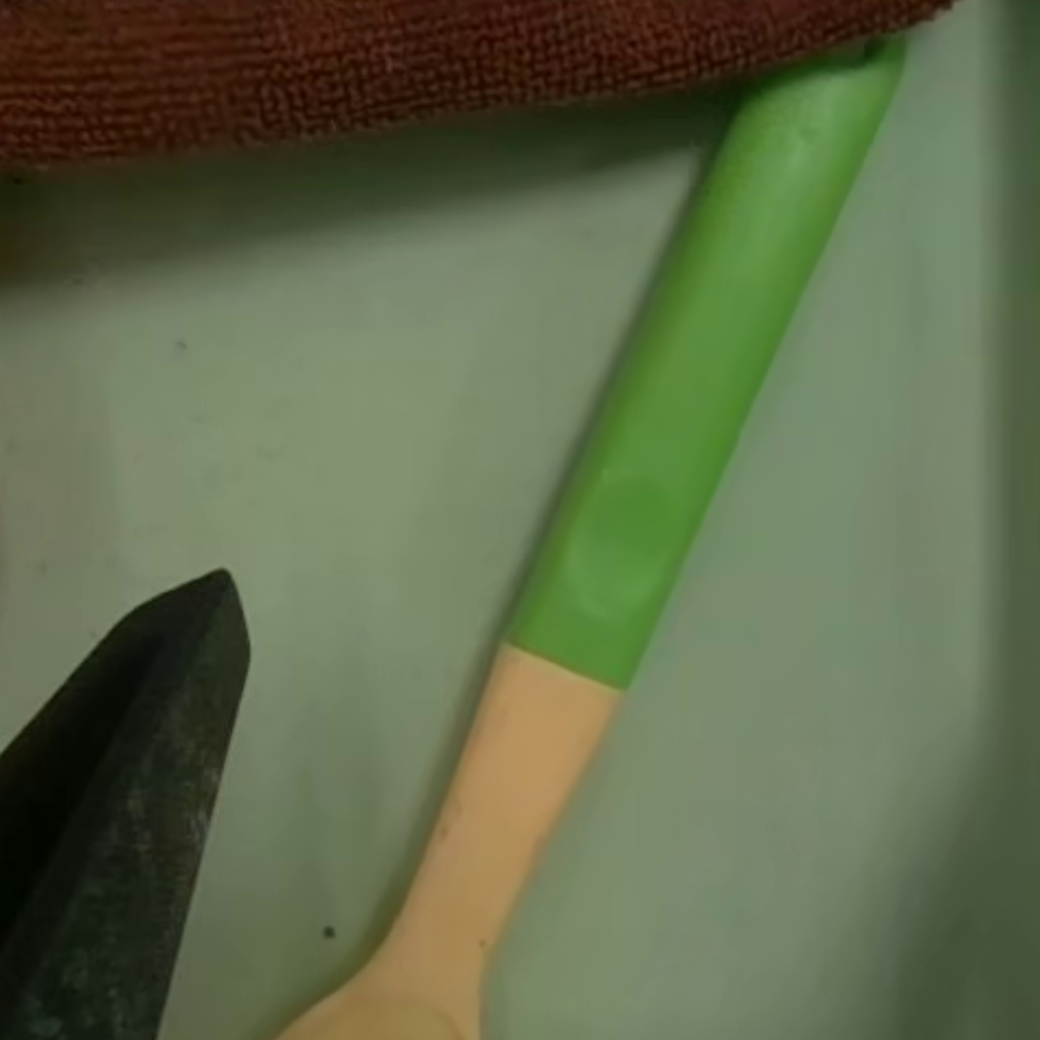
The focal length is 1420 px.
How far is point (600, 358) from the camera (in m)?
0.16
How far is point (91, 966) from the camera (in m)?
0.09
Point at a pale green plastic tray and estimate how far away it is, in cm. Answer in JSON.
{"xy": [284, 341], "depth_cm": 15.5}
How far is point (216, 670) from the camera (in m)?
0.12
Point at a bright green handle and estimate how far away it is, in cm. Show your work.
Position in the image: (731, 275)
Edge pixels: (561, 664), (830, 60)
Span in pixels = √((830 - 561)² + (664 - 60)²) = 661 px
True span ≈ 6.7 cm
Distance from the camera = focal length × true span / span in pixels = 1420 × 6.7 / 661 = 14.4 cm
